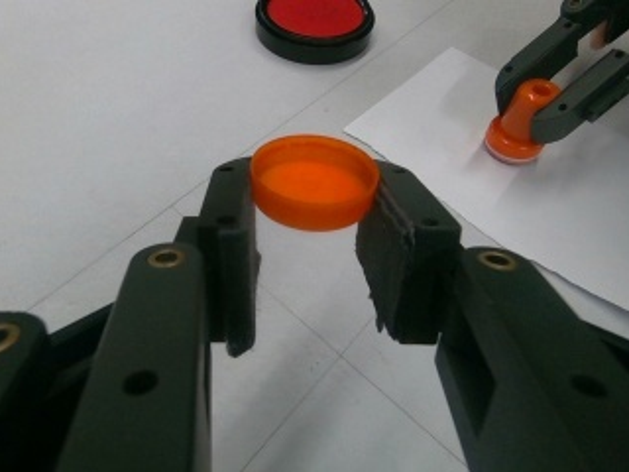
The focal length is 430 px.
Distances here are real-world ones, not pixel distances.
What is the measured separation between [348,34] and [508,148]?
0.343 ft

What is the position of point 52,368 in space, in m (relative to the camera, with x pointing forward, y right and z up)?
(0.063, -0.041, -0.021)

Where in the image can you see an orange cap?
(315, 181)

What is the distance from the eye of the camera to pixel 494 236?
0.188 metres

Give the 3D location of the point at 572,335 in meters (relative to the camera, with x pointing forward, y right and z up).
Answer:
(0.064, 0.037, -0.014)

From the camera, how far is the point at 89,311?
0.148 meters

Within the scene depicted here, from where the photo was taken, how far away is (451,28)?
27.4cm

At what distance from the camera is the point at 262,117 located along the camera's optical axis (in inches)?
8.37

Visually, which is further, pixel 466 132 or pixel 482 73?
pixel 482 73

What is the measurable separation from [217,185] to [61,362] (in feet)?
0.155

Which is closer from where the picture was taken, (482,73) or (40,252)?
(40,252)

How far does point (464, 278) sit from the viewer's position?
78mm

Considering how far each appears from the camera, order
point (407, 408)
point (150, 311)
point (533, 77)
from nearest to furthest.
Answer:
point (150, 311) → point (407, 408) → point (533, 77)

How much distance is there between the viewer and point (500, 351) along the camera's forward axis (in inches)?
2.55

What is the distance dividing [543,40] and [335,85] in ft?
0.320

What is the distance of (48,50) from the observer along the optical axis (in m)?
0.223

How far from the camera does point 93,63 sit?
221mm

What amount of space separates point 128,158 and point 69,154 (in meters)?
0.027
